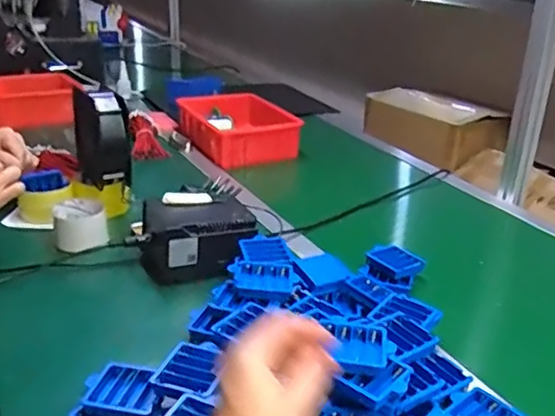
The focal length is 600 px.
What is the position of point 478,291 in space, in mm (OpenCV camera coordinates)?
(440, 183, 1291)

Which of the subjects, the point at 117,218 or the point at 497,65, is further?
the point at 497,65

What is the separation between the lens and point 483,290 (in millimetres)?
1279

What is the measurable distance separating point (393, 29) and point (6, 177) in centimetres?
189.9

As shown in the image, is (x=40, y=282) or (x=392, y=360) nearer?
(x=392, y=360)

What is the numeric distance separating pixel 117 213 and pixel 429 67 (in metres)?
1.749

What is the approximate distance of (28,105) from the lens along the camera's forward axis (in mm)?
1463

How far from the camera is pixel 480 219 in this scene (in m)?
1.288

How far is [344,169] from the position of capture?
6.590ft

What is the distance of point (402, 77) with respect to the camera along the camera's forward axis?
2.475 m

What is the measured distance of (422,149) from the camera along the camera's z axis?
1.924 meters

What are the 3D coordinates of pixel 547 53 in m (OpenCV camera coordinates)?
(0.461, -0.264, 1.004)

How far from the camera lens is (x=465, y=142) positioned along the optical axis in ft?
6.082

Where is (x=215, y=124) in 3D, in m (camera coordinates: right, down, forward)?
(-0.138, -0.184, 1.333)

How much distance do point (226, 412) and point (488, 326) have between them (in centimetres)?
101.1

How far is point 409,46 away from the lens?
2401mm

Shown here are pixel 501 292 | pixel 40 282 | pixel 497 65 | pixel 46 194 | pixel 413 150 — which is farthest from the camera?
pixel 497 65

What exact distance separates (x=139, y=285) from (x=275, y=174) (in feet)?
1.820

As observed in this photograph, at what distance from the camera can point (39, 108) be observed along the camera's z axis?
1.486 m

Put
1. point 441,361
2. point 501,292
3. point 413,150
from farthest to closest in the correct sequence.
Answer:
point 413,150 → point 501,292 → point 441,361

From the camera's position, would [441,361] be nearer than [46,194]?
Yes

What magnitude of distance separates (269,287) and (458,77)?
1.874 m

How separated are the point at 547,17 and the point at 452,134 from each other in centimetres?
83.5
